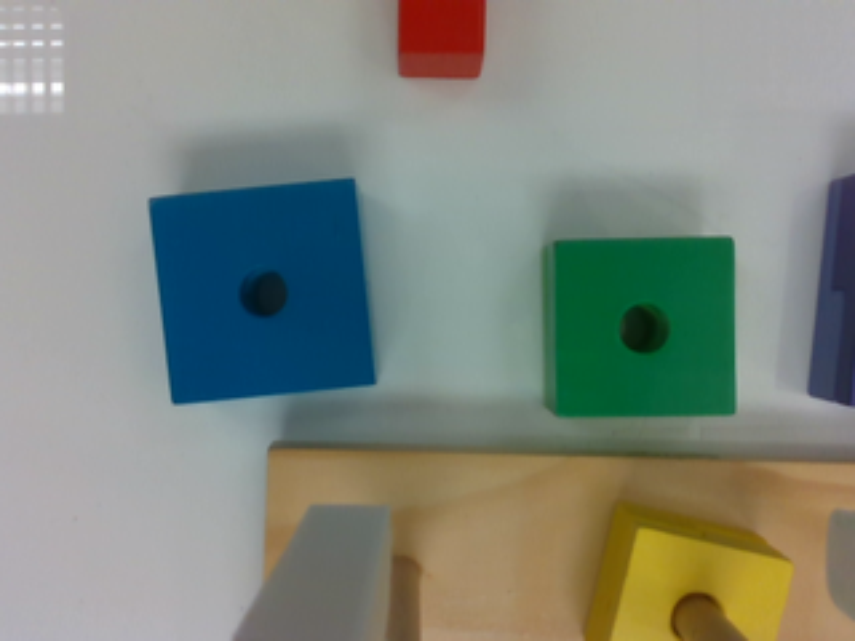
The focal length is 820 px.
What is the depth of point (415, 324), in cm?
30.4
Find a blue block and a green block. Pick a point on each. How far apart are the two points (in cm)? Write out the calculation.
Blue block: at (260, 265), depth ≈ 27.4 cm
Green block: at (639, 308), depth ≈ 29.2 cm
Difference across the image ≈ 13.2 cm
Depth difference = 29.2 − 27.4 = 1.8 cm
Total distance = √(difference across the image² + depth difference²) = √(13.2² + 1.8²) = 13.3 cm
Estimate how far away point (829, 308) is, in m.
0.296
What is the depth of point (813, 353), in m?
0.303
